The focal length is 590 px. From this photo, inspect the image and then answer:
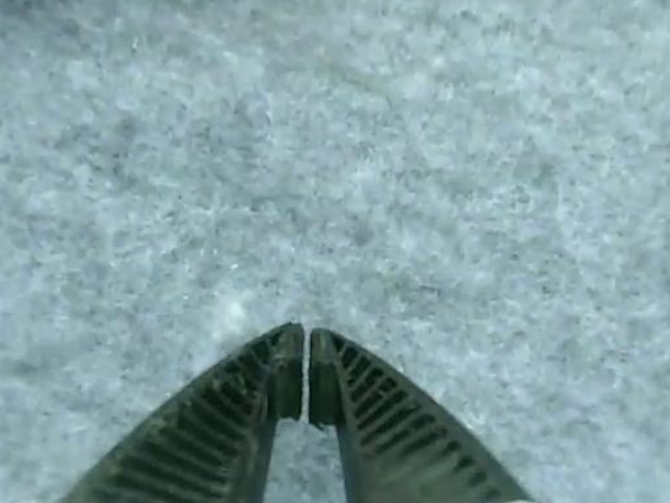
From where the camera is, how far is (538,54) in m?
0.15

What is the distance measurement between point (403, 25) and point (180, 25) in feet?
0.18

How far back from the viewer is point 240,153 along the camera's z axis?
14.3cm

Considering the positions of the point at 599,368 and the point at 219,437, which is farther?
the point at 599,368

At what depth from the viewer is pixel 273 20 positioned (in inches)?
5.79

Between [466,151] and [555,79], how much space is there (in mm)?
30

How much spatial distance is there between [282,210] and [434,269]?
39mm

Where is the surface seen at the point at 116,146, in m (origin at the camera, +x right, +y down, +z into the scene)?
(-0.053, -0.025, 0.143)

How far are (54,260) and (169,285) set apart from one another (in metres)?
0.03

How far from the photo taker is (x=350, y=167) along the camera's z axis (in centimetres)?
14.3

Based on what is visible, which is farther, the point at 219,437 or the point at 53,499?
the point at 53,499

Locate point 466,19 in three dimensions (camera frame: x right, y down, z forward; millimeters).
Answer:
(33, -59, 147)

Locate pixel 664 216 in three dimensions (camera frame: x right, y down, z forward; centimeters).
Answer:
(8.0, -0.9, 14.2)

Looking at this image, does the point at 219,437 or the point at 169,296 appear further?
the point at 169,296

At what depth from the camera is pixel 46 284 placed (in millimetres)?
140

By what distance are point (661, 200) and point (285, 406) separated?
0.10 m

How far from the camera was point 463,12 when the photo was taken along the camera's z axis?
0.484 feet

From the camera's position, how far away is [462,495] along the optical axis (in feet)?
0.26

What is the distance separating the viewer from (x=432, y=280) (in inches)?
5.50

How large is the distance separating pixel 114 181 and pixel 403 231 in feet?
0.23

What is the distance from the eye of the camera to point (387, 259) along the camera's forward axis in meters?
0.14
